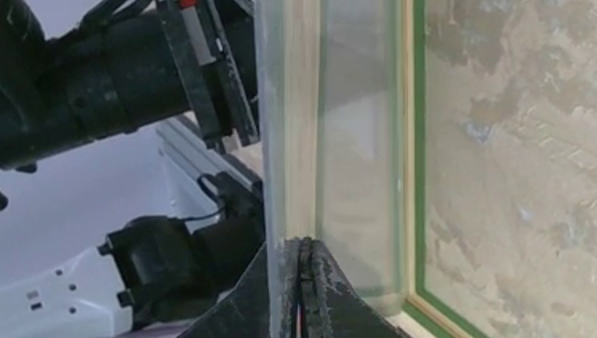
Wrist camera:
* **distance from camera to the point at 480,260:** 38.5 cm
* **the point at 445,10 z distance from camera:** 34.8 cm
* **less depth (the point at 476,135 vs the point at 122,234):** The point at 476,135
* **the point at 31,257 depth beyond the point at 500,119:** 52.9 cm
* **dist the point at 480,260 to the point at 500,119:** 8.8 cm
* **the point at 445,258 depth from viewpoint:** 41.3 cm
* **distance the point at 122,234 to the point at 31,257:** 34.1 cm
